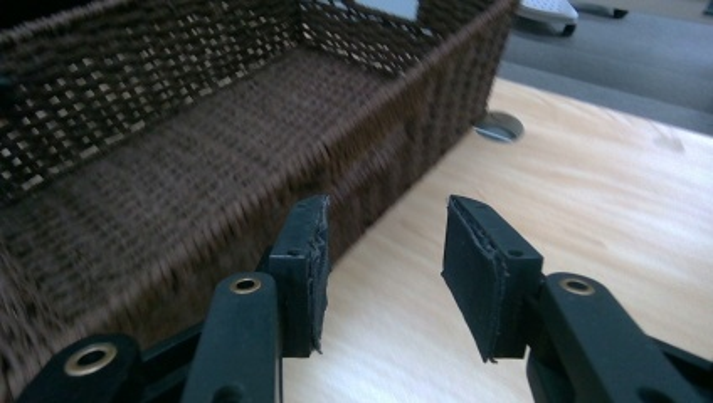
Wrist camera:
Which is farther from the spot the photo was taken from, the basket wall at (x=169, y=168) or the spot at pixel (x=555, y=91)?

The spot at pixel (x=555, y=91).

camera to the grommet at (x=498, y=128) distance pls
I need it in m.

Approx. 0.365m.

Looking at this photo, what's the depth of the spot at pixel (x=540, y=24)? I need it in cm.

Approx. 174.7cm.

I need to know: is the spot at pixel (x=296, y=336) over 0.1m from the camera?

No.

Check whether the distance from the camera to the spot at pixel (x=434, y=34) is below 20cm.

No.

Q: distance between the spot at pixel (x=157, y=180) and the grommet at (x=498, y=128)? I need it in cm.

Approx. 32.3cm.

